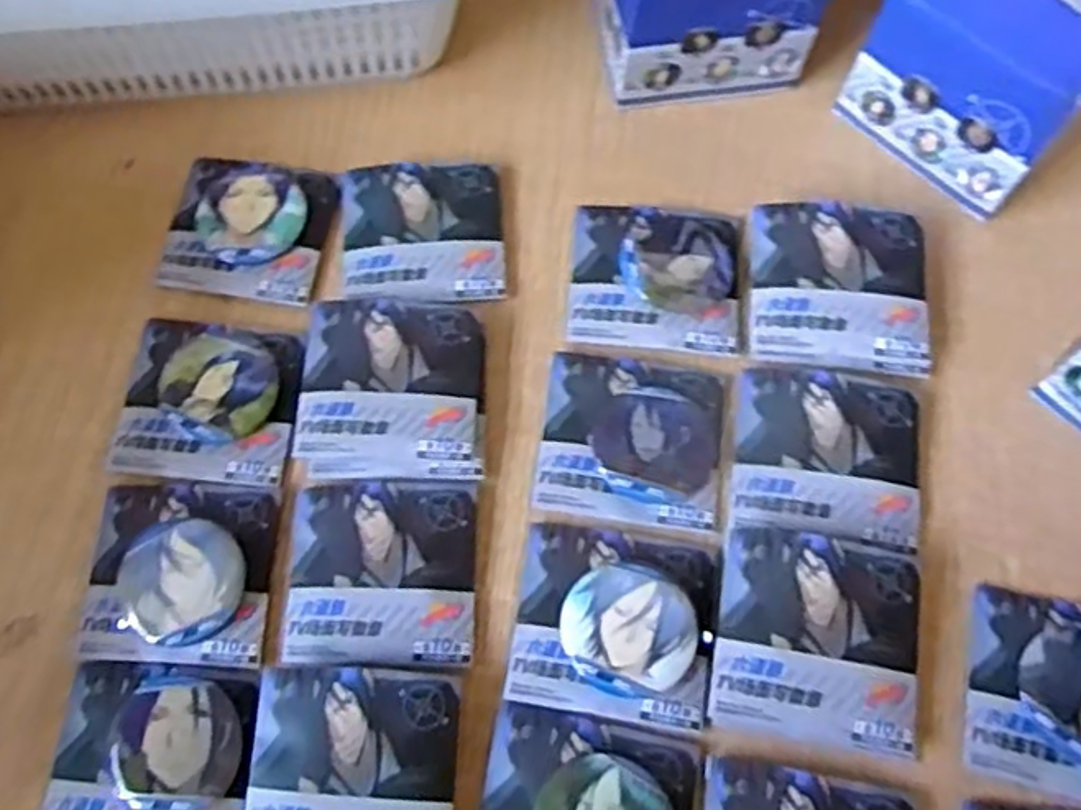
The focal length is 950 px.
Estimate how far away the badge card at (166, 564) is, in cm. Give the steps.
Edges: (89, 575), (270, 575)
Physical span ~ 8.1 cm
Apparent span = 270 - 89 = 181 px
Depth = focal length * physical span / apparent span = 950 * 8.1 / 181 = 42.5 cm
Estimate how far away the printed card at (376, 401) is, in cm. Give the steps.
Edges: (300, 389), (484, 389)
Physical span ~ 8.8 cm
Apparent span = 484 - 300 = 184 px
Depth = focal length * physical span / apparent span = 950 * 8.8 / 184 = 45.4 cm
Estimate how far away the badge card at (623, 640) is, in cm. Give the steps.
Edges: (516, 609), (712, 639)
Physical span ~ 8.5 cm
Apparent span = sqrt((712 - 516)**2 + (639 - 609)**2) = 198 px
Depth = focal length * physical span / apparent span = 950 * 8.5 / 198 = 40.8 cm
